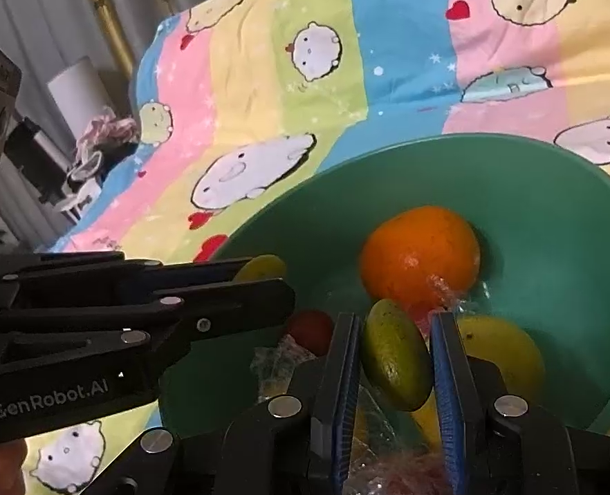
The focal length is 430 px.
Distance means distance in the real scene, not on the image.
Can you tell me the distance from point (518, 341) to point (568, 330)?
0.052m

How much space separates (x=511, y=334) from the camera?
144 millimetres

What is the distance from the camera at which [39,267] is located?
0.507ft

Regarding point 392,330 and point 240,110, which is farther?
point 240,110

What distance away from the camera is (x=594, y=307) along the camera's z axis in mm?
156

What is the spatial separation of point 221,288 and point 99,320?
45 mm

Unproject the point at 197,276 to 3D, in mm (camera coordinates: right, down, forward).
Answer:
(-44, 12, 169)

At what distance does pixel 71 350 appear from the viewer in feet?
0.314

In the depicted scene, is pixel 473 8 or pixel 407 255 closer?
pixel 407 255

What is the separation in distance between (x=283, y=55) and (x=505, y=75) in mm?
289

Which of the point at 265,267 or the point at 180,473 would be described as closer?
the point at 180,473

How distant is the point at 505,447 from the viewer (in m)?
0.069

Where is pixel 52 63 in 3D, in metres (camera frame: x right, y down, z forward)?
(-0.953, -0.616, 1.245)

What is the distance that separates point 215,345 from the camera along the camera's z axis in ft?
0.685

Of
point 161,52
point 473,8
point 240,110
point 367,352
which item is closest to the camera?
point 367,352

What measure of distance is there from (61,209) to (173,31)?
41.4 centimetres

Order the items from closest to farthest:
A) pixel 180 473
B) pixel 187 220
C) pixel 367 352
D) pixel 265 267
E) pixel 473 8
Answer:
pixel 180 473
pixel 367 352
pixel 265 267
pixel 473 8
pixel 187 220

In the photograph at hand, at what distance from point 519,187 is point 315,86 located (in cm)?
39.4

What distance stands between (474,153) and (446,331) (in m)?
0.133

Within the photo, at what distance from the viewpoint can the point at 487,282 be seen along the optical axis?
0.711 feet

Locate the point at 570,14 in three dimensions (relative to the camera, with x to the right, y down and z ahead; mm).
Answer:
(256, -236, 319)

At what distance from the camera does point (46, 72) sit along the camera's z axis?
1.281 metres

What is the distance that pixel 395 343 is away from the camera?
109 mm
